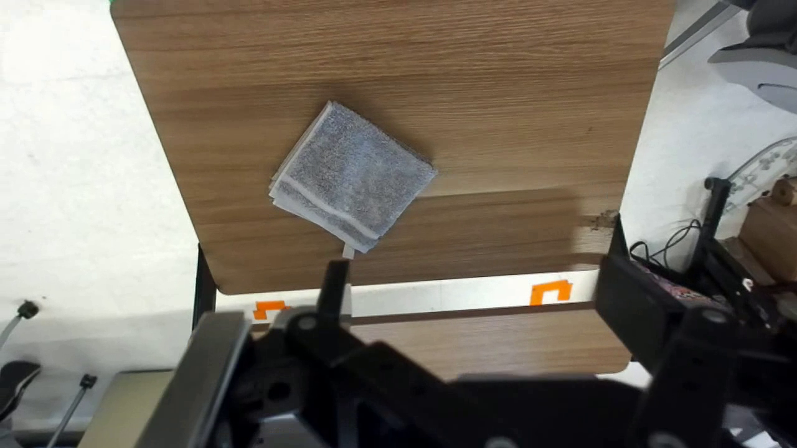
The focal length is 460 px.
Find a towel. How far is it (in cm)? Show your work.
Position in the image: (355, 177)
Opposite edges: (297, 143), (397, 218)
Apparent size = sqrt((397 - 297)^2 + (218 - 143)^2) = 125 px
True size: about 16.2 cm
Distance = focal length * true size / apparent size = 460 * 16.2 / 125 = 59.6 cm
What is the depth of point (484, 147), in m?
0.60
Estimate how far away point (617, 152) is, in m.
0.60
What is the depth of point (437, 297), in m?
1.61
